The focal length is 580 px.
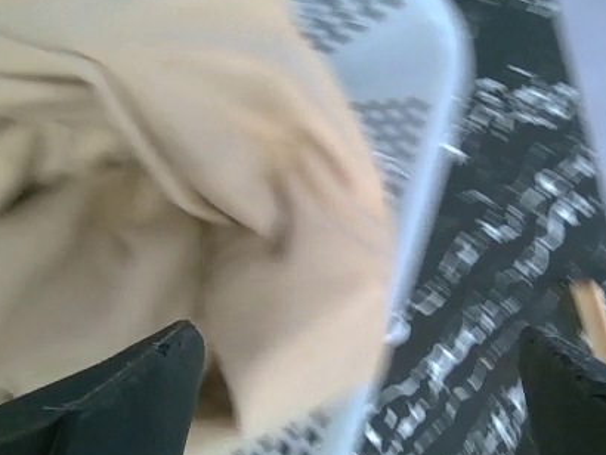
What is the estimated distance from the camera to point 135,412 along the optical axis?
10.8cm

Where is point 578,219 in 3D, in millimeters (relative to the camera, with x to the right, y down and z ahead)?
(291, -9, 582)

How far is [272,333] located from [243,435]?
3.9cm

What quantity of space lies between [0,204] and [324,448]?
6.75 inches

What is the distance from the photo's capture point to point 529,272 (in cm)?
53.1

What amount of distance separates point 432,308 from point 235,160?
0.296 meters

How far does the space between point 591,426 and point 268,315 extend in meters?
0.127

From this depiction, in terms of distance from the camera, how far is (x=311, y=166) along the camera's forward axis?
0.705 ft

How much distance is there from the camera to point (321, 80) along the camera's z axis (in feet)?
0.723

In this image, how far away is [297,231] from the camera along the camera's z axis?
0.695ft

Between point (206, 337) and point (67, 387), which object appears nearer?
point (67, 387)

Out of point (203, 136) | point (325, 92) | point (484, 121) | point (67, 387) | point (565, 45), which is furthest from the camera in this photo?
point (565, 45)

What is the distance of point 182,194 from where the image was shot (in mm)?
196

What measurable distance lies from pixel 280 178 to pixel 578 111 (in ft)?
1.625

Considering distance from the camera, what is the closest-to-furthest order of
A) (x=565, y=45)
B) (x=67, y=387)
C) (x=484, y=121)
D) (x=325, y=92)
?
(x=67, y=387)
(x=325, y=92)
(x=484, y=121)
(x=565, y=45)

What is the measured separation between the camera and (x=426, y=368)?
17.55 inches

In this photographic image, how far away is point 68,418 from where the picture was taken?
0.087 meters

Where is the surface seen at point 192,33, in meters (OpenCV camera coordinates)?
(-0.034, -0.061, 0.191)

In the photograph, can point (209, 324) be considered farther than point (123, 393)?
Yes

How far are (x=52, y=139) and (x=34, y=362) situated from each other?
0.229ft

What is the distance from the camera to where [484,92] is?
500mm

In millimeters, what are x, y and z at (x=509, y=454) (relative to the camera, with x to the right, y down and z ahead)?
(191, 211, 503)

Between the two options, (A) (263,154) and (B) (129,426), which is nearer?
(B) (129,426)
